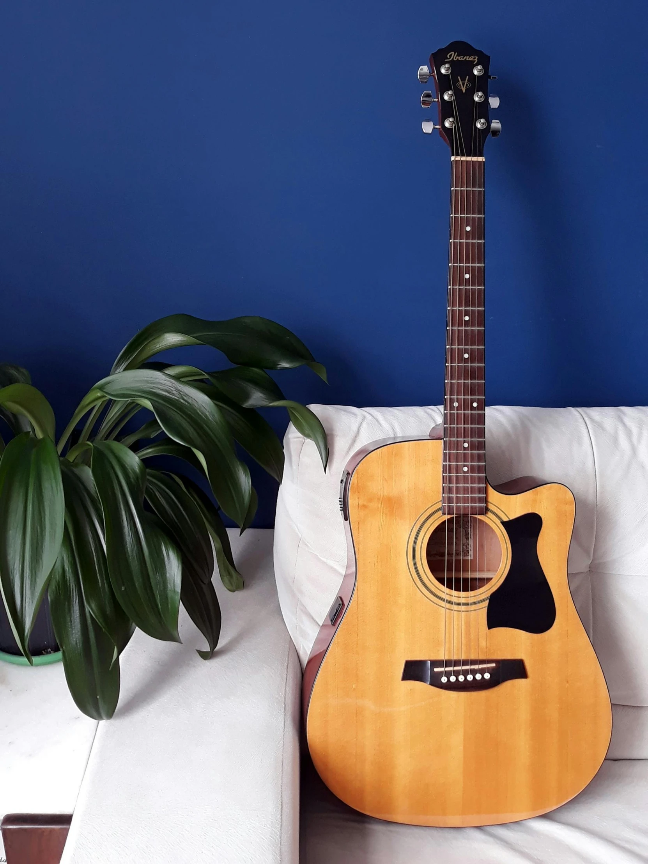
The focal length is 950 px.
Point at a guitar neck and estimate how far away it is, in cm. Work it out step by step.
Location: (466, 343)
Endpoints: (463, 511), (466, 156)
Size in the image = sqrt((466 - 463)^2 + (511 - 156)^2) = 355 px
Physical size: about 46.9 cm
Depth = focal length * physical size / size in the image = 950 * 46.9 / 355 = 125.5 cm
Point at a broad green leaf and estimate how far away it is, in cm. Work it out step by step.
Location: (225, 339)
Endpoints: (131, 339), (308, 349)
Size in the image = sqrt((308 - 131)^2 + (349 - 339)^2) = 177 px
Physical size: about 24.4 cm
Depth = focal length * physical size / size in the image = 950 * 24.4 / 177 = 131.0 cm
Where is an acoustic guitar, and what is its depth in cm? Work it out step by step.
Location: (454, 586)
Endpoints: (454, 822), (461, 41)
Size in the image = sqrt((461 - 454)^2 + (822 - 41)^2) = 781 px
Physical size: about 101.9 cm
Depth = focal length * physical size / size in the image = 950 * 101.9 / 781 = 124.0 cm
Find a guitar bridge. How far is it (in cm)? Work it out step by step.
Location: (463, 673)
Endpoints: (402, 673), (525, 672)
Size in the image = sqrt((525 - 402)^2 + (673 - 672)^2) = 123 px
Physical size: about 15.9 cm
Depth = focal length * physical size / size in the image = 950 * 15.9 / 123 = 122.8 cm
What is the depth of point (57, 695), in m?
1.31
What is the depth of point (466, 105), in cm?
125.9
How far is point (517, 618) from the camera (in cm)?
124.5
